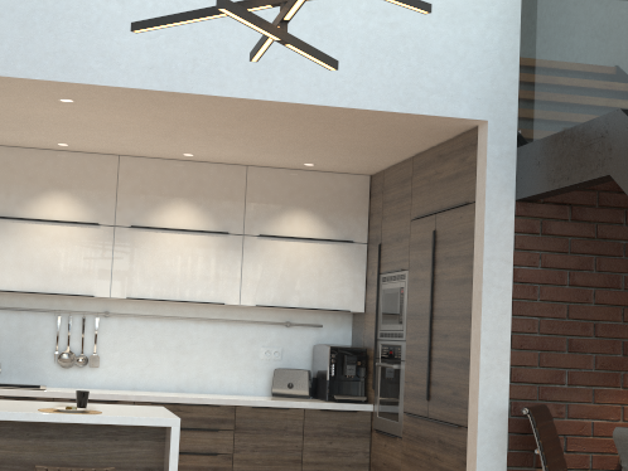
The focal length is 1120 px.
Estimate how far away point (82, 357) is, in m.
7.478
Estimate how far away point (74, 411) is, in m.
5.321
